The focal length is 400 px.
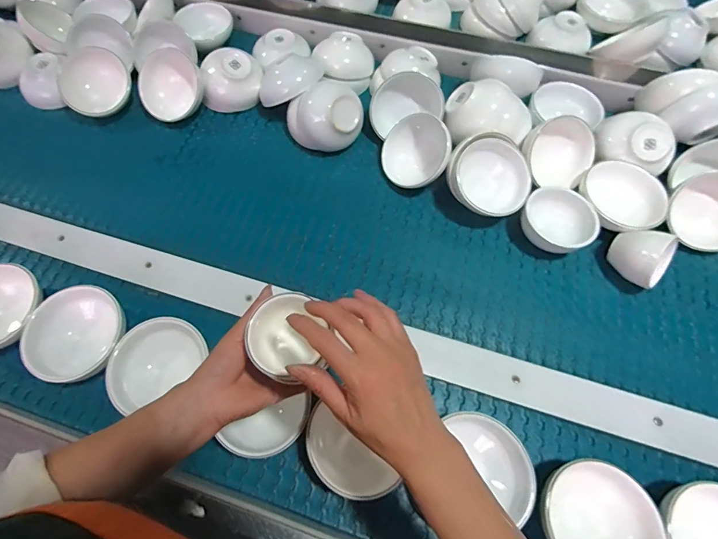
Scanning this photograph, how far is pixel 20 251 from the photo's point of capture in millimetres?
549

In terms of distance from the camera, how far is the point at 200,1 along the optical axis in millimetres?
723

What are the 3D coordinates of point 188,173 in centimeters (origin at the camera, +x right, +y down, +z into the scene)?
(-28.0, -15.8, 62.6)

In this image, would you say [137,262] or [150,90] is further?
[150,90]

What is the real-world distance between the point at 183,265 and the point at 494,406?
1.505 ft

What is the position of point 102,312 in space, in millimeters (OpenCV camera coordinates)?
(-339, 56, 506)

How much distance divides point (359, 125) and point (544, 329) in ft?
1.313

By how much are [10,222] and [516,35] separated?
953mm

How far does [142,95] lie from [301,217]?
1.141 ft

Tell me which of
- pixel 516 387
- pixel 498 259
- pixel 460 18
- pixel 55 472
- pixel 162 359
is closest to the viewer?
pixel 55 472

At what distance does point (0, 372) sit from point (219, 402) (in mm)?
363

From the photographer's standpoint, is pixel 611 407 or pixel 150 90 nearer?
pixel 611 407

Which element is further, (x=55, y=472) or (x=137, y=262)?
(x=137, y=262)

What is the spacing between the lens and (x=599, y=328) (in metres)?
0.596

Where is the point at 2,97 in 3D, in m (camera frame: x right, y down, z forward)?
(-0.659, -0.318, 0.661)

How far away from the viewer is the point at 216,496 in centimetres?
43.2

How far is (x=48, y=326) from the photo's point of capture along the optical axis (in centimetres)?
48.1

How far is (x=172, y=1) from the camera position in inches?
28.18

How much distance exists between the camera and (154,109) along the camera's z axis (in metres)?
0.643

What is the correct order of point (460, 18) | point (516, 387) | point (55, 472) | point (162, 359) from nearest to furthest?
point (55, 472) < point (162, 359) < point (516, 387) < point (460, 18)

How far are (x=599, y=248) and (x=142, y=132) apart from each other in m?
0.754

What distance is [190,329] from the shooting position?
0.502 metres

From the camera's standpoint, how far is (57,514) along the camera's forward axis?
0.813 feet
